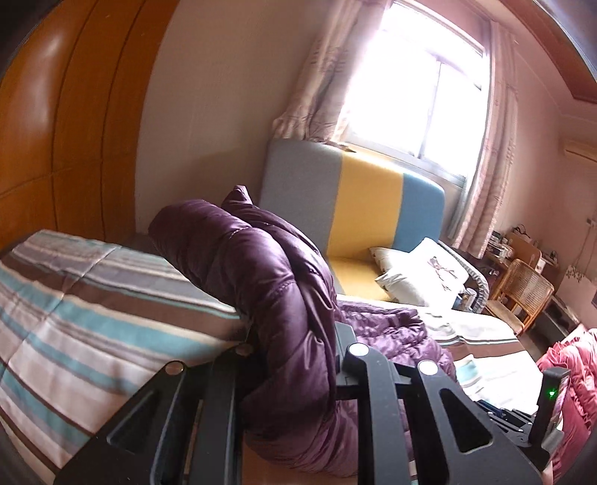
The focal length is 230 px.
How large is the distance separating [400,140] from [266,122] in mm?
971

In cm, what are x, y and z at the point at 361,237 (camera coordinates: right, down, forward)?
(35.1, -7.8, 121.0)

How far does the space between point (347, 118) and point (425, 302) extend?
1128 millimetres

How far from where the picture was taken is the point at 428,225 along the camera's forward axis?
1.306 metres

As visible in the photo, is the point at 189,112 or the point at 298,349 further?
the point at 189,112

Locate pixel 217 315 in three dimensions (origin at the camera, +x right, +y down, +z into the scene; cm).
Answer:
(-13.7, 11.0, 37.2)

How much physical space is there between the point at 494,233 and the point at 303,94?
205.9cm

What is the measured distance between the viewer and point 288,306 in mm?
79

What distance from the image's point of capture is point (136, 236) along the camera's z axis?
4.828 ft

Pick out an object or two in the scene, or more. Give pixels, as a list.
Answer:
- pink garment (574,372)
- wooden wardrobe (55,112)
- striped bed (74,317)

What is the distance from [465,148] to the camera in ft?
4.717

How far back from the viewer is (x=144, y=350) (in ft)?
0.865

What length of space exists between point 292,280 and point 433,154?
6.333 ft

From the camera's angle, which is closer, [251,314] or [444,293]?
[251,314]

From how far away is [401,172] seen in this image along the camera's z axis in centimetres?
120.3

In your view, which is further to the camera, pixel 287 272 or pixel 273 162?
pixel 273 162

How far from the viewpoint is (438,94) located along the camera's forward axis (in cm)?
125.3

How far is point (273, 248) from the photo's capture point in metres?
0.091
